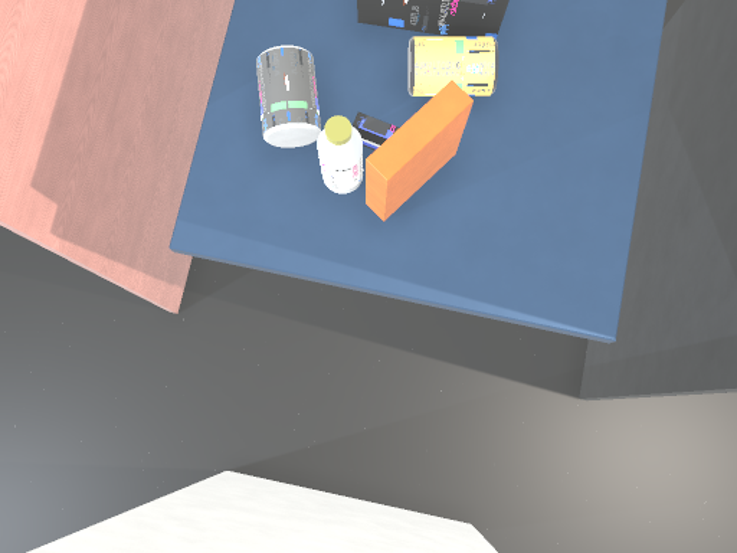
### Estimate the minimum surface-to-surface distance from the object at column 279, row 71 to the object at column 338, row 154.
~2.3 cm

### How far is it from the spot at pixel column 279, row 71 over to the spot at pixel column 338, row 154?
~15.8 cm

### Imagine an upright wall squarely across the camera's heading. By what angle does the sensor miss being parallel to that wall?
~80°

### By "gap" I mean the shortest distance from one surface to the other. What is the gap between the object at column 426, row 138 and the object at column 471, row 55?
~4.5 cm

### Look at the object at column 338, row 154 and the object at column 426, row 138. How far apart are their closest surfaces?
~2.3 cm

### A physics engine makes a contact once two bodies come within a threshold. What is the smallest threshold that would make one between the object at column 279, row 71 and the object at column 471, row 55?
~11.8 cm

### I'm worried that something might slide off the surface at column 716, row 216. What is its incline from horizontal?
~90°

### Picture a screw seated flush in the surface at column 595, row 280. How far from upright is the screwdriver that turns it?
~0°

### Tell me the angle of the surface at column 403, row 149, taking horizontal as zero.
~0°

